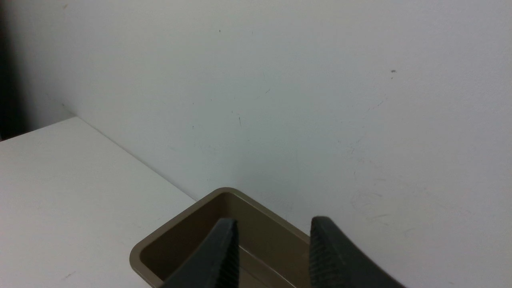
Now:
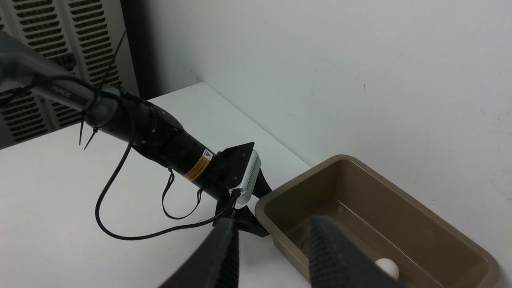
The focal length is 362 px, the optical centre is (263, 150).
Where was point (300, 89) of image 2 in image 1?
[180, 123]
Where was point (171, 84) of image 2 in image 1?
[40, 118]
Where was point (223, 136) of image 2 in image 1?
[99, 175]
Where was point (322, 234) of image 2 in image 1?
on the gripper
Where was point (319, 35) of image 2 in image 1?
[192, 70]
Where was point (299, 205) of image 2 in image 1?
[182, 243]
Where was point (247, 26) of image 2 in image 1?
[120, 59]
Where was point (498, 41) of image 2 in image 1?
[344, 80]
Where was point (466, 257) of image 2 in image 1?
hidden
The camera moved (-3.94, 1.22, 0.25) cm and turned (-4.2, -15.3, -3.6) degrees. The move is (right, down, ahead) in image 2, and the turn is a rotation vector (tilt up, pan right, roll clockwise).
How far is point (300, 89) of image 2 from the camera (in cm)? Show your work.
In image 1: (180, 123)
Lens distortion: small
Without the rotation = (180, 123) rotated by (4.2, 15.3, 3.6) degrees = (280, 95)
Disparity in x = 280 - 300 = -20 px
Pixels from centre = 280 - 263 = 17 px
Depth = (focal length * move right - pixels from centre * move ahead) / disparity = (362 * (-3.94) - 17 * 0.25) / (-20) = (-1426.28 - 4.25) / (-20) = -1430.53 / (-20) = 71.5 cm
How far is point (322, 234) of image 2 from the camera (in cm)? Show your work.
In image 1: it moves with the camera, so can't triangulate
Depth: about 10.1 cm
